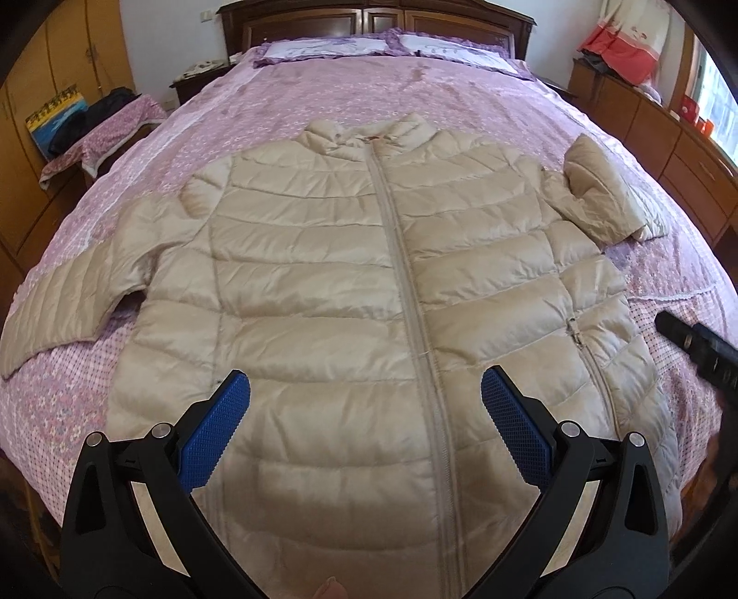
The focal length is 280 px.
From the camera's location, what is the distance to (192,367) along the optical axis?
0.487ft

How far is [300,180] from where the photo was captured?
0.27 m

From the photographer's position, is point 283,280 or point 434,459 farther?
point 283,280

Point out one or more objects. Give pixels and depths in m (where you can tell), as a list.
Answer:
- beige quilted puffer jacket (370, 285): 0.193 m
- wooden dresser (669, 152)
- pink floral bedspread (323, 93): 0.531 m

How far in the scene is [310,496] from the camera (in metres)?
0.11

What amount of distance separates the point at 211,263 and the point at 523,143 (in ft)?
1.68

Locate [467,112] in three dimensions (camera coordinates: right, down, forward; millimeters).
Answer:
(211, -375, 461)

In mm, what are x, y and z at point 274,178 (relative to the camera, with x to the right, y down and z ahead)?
(-97, -124, 270)

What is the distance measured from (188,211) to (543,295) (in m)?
0.33

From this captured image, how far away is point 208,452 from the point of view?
67mm

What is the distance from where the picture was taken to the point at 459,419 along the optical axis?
13.3cm

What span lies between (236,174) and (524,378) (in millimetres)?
324

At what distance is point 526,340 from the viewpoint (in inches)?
6.29

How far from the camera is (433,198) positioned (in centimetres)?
24.8

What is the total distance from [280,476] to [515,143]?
0.54 m

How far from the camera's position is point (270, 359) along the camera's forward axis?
0.516ft

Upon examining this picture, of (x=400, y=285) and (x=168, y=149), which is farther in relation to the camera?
(x=168, y=149)

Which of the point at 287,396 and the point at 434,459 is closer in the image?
the point at 434,459
